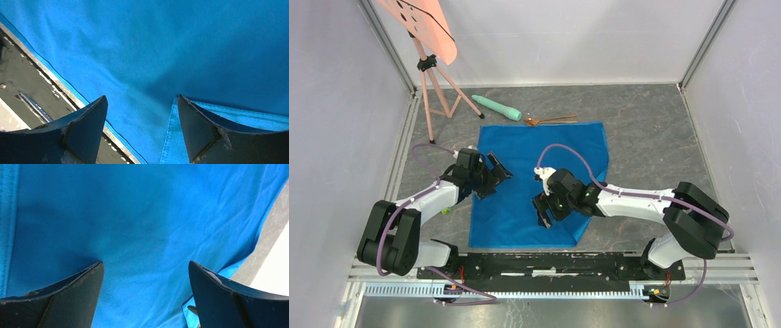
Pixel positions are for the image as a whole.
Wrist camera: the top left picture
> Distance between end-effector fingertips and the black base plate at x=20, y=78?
approx. 8.4 inches
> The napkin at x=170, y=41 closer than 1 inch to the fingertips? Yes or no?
no
